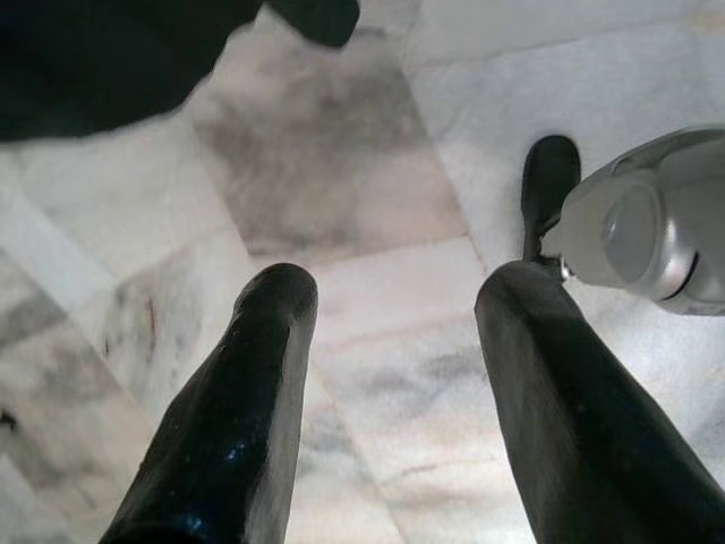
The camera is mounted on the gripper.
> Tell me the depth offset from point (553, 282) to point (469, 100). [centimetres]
47.2 centimeters.
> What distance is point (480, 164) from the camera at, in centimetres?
57.5 centimeters.
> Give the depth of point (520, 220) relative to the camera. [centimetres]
58.0 centimeters.
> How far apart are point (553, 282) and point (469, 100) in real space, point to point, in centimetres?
53.0 centimeters.
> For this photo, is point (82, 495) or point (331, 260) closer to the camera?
Point (331, 260).
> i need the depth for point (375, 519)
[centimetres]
70.0 centimeters.
